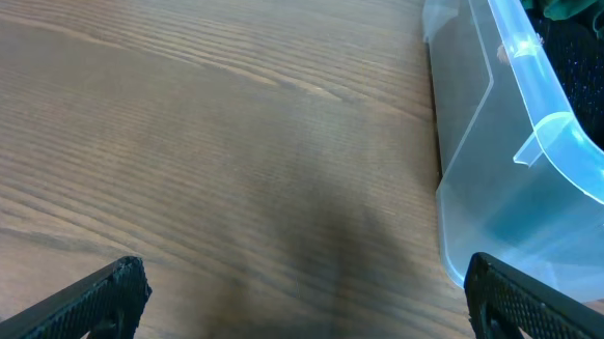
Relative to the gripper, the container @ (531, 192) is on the right.
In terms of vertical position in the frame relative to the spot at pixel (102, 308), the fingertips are further up.
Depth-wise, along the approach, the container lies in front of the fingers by 45mm.
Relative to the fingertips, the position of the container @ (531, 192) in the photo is higher.
